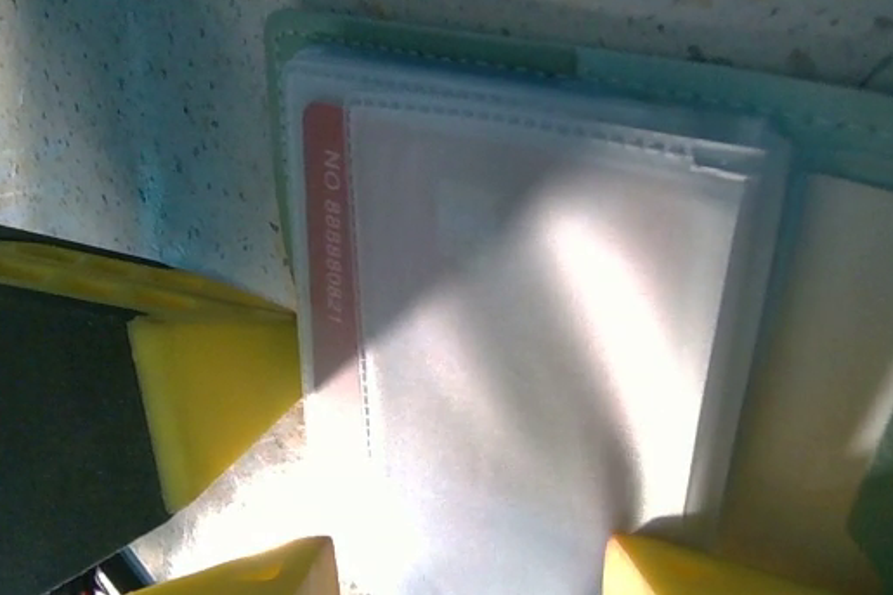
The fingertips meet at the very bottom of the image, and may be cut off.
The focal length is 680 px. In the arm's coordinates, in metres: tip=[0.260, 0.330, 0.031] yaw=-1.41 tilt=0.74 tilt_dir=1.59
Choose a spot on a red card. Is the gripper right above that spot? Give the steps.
Red card: at (325, 240)
Where the gripper would land: (525, 527)
Offset right in the picture ~ -0.037 m
Offset up in the picture ~ 0.038 m
Picture right, in the arm's axes = (cos(yaw), sin(yaw)) = (cos(-1.41), sin(-1.41)) = (0.160, -0.987)
Picture up, in the arm's axes = (-sin(yaw), cos(yaw)) = (0.987, 0.160)
Move = offset right * picture right + offset up * picture up = -0.037 * (0.160, -0.987) + 0.038 * (0.987, 0.160) = (0.032, 0.043) m
New position = tip + move = (0.260, 0.330) + (0.032, 0.043) = (0.292, 0.373) m
Distance to move = sqrt(0.032**2 + 0.043**2) = 0.054 m
Lined up (within 0.02 m)? 0.054 >= 0.02, so no
